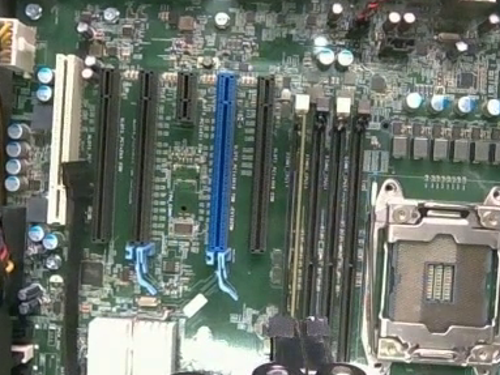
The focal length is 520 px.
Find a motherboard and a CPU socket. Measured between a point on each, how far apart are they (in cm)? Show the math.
Motherboard: pixel (299, 157), depth ~ 26.8 cm
CPU socket: pixel (439, 258), depth ~ 26.7 cm
Offset across the image ~ 8.9 cm
Depth offset = 26.8 - 26.7 = 0.1 cm
Distance = sqrt(offset across the image**2 + depth offset**2) = sqrt(8.9**2 + 0.1**2) = 8.9 cm
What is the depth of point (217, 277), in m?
0.261
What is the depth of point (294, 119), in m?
0.267
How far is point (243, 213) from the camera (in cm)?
27.2
